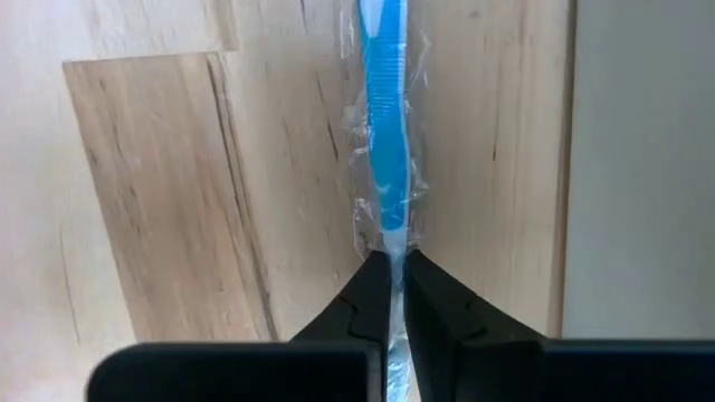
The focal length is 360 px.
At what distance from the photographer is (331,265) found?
105mm

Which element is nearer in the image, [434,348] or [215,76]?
[434,348]

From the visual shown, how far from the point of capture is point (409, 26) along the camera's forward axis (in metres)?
0.09

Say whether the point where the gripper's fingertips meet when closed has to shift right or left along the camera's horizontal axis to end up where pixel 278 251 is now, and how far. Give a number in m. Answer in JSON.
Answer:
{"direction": "left", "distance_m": 0.035}

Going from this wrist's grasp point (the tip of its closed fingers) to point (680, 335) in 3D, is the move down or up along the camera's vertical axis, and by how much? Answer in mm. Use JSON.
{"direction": "down", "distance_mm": 27}

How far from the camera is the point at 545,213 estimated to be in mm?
106

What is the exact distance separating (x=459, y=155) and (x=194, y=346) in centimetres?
8.2

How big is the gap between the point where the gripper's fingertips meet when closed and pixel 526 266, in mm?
39

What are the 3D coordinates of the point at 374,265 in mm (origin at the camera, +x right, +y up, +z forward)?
(2, -16, 91)

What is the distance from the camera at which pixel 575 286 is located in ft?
0.37

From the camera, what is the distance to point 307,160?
97 millimetres

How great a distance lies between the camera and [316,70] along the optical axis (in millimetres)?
91

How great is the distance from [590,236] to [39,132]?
0.15 m

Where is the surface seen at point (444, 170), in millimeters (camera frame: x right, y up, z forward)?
(22, 9, 100)

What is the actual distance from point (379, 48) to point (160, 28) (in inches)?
2.08

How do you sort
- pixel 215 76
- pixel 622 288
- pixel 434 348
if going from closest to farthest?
1. pixel 434 348
2. pixel 215 76
3. pixel 622 288

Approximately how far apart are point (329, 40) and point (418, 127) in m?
0.03

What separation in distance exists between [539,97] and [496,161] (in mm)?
20

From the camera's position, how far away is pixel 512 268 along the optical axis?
0.11m

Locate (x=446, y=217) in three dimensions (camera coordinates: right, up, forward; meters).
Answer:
(0.023, -0.005, 0.104)

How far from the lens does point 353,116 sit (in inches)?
3.73

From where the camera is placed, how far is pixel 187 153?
0.09 metres

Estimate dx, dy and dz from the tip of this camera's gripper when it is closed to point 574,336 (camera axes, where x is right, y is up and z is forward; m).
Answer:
(0.058, -0.026, 0.008)

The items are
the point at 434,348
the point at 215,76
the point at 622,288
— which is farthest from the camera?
the point at 622,288

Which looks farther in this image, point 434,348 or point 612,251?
point 612,251

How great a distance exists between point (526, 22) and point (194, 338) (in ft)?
0.42

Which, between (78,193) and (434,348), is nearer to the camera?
(434,348)
